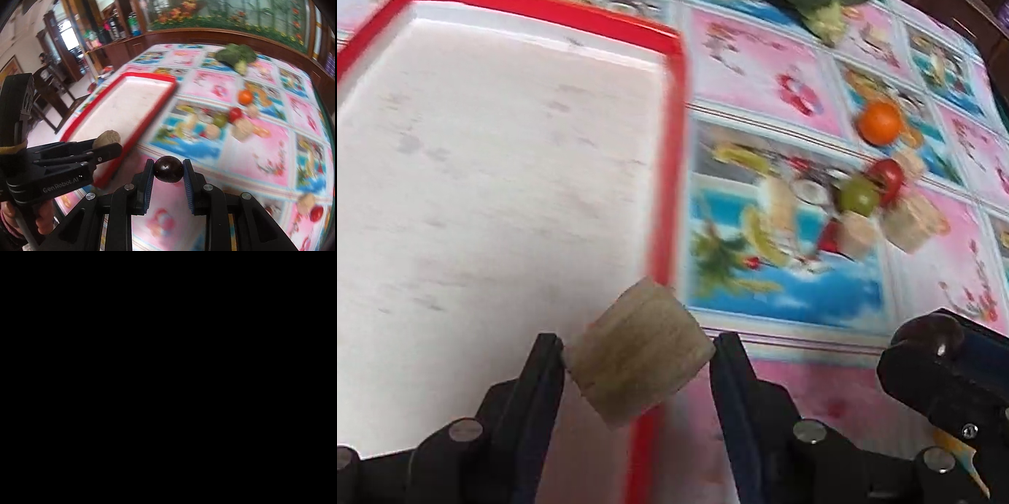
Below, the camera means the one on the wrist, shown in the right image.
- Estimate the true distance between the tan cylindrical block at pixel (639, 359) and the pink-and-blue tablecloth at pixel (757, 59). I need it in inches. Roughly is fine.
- 12in
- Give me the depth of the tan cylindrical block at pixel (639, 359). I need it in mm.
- 104mm
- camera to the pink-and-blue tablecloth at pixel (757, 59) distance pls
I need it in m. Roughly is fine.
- 0.33m
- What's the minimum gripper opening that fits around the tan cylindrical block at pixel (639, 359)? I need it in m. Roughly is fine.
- 0.03m
